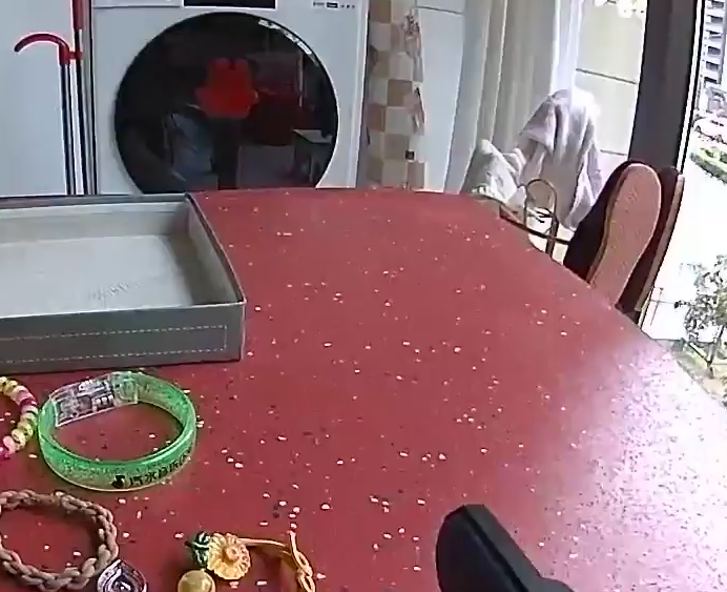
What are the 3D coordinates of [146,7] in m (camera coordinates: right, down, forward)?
(-0.419, -0.615, 1.213)

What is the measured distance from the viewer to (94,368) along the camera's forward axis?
33.2cm

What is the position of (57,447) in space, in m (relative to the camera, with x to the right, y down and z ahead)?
(-0.131, 0.067, 0.254)

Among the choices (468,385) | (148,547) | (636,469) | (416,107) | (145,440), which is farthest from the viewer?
(416,107)

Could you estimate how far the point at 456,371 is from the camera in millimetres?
392

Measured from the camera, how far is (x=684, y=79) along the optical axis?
1.111 m

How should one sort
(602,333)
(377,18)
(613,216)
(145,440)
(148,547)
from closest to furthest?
(148,547) → (145,440) → (602,333) → (613,216) → (377,18)

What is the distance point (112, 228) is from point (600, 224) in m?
0.713

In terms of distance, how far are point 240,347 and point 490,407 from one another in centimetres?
14.8

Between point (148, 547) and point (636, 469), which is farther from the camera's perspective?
point (636, 469)

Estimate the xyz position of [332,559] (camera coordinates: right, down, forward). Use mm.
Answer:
(-8, 104, 244)

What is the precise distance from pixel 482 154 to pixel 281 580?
0.953 m

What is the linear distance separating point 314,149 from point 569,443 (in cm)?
121.7

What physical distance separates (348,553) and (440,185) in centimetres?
155.9

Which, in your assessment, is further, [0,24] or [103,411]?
[0,24]

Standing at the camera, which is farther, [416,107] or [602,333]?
[416,107]

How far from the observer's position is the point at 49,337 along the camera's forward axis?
0.313 m

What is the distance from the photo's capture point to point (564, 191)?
1027mm

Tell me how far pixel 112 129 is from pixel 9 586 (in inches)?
49.91

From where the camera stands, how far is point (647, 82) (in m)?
1.149

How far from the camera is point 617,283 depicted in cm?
95.7

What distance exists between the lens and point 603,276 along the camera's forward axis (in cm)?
94.5

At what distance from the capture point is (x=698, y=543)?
279 millimetres
